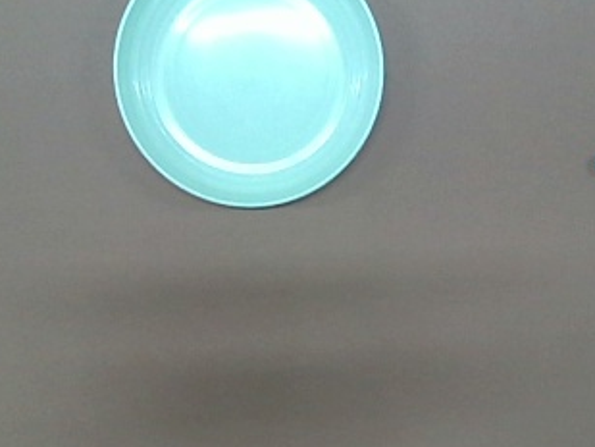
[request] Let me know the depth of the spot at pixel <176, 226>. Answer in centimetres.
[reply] 58.7 centimetres.
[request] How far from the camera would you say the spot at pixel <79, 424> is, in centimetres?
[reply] 61.2 centimetres.
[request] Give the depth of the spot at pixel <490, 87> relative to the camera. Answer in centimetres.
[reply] 57.3 centimetres.
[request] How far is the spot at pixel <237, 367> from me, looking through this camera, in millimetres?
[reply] 604 millimetres.
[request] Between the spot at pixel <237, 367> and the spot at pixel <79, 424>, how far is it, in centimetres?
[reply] 14.0 centimetres.
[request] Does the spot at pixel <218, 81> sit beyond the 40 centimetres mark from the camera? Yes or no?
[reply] Yes.
